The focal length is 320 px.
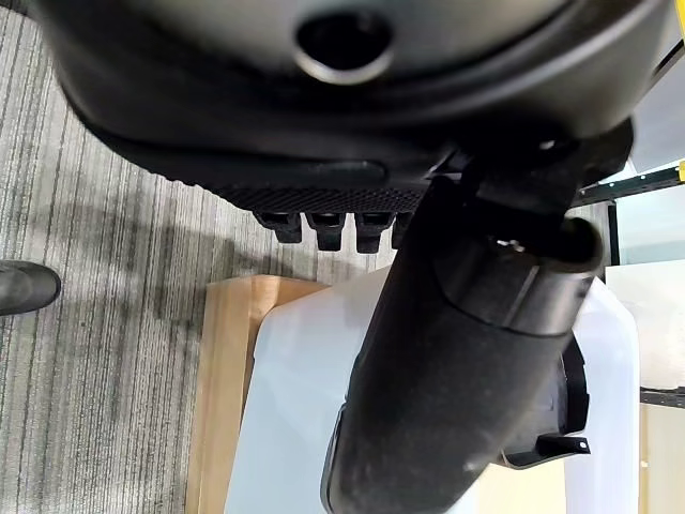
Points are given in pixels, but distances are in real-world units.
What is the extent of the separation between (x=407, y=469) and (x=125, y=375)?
49.9cm

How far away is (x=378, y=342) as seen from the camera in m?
0.06

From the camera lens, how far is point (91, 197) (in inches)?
17.10

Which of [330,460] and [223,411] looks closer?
[330,460]

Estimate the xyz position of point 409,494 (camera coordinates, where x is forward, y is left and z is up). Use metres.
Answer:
(0.069, -0.011, -0.047)

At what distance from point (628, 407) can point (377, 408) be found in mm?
479

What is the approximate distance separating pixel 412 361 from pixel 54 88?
24.00 inches

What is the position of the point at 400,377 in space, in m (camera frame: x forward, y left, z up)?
(0.061, -0.008, -0.020)

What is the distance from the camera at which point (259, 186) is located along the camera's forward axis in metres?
0.07

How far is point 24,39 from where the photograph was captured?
0.41m

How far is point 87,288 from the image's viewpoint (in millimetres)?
423

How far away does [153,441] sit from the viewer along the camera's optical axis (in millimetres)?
445

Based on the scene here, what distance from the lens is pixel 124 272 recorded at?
0.45 metres

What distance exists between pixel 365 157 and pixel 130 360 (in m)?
0.51

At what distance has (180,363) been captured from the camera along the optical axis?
18.41 inches

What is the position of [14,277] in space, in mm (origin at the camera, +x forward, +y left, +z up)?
(372, 398, -9)

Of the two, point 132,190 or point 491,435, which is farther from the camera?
point 132,190

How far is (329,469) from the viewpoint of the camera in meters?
0.08

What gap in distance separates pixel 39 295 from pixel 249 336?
25.2 centimetres

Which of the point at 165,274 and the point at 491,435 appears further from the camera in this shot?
the point at 165,274

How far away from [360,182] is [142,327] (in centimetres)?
49.3
